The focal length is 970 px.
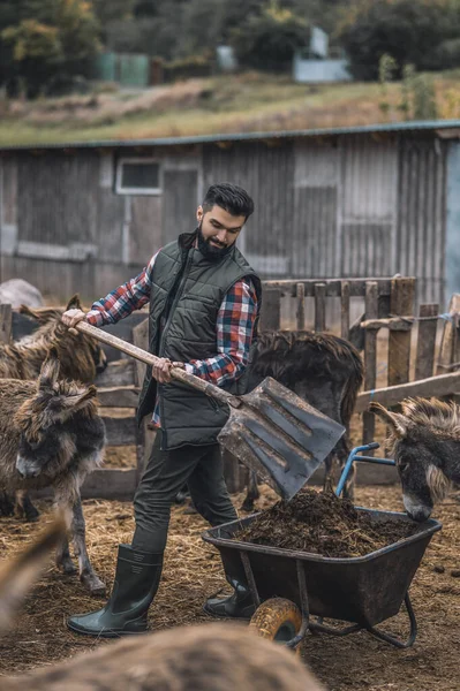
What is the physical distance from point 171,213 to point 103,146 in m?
2.01

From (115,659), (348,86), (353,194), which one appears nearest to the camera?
(115,659)

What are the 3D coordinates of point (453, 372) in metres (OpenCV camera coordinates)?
(1.86, 0.23, 8.08)

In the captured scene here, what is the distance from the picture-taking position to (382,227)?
599 inches

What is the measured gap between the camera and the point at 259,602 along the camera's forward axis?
4.53 m

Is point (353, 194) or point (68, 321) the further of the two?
point (353, 194)

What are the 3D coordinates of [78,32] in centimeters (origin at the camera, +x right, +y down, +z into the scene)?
(-782, -1621, 5034)

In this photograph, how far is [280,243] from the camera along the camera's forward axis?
16.5 m

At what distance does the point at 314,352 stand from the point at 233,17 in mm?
52347

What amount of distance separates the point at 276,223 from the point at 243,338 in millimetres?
11842

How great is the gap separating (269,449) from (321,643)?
44.8 inches

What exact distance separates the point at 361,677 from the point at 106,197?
15.6m

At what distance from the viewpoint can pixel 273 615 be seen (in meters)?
4.29

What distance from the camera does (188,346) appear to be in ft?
16.1

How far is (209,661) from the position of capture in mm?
2287

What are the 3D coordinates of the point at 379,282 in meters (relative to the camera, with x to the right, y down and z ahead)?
(1.29, -0.54, 8.36)

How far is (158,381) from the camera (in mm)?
4820

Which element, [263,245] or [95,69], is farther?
[95,69]

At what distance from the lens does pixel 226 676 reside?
2.26m

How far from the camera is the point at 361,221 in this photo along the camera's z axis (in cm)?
1548

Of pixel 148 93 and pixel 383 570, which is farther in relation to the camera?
pixel 148 93

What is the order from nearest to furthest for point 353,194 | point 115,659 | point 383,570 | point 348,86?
point 115,659
point 383,570
point 353,194
point 348,86

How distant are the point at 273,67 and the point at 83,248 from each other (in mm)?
31604
